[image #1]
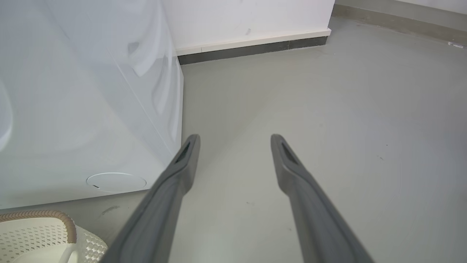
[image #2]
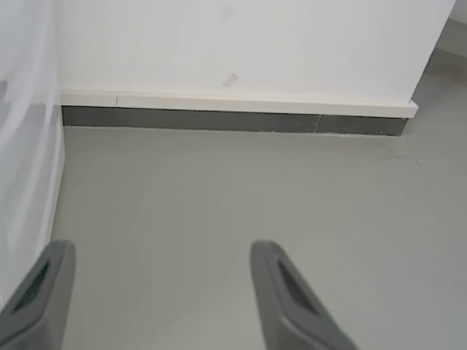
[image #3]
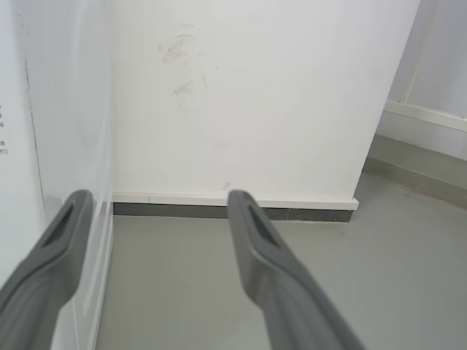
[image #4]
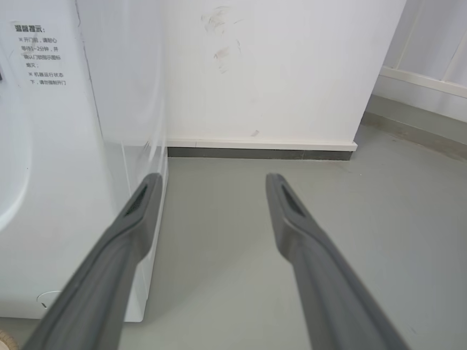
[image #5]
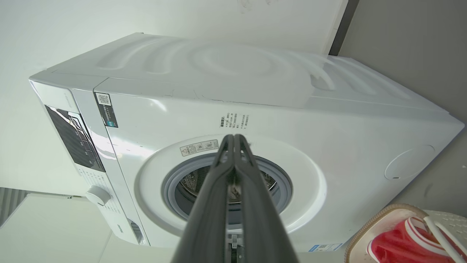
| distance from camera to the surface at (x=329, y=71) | 21.2 inches. |
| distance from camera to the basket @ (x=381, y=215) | 15.3 inches. |
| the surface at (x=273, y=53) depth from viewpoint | 25.3 inches. |
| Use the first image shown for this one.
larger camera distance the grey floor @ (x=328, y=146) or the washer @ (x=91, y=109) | The grey floor. |
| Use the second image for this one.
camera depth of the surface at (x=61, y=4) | 29.4 inches. |
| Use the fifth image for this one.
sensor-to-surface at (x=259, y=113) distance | 12.0 inches. |
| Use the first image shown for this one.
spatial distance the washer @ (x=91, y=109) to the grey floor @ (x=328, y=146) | 21.2 inches. |
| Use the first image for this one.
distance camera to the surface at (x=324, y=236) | 2.4 inches. |
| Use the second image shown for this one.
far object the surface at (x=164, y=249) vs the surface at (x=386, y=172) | The surface at (x=386, y=172). |
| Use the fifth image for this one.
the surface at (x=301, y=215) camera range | 21.4 inches. |
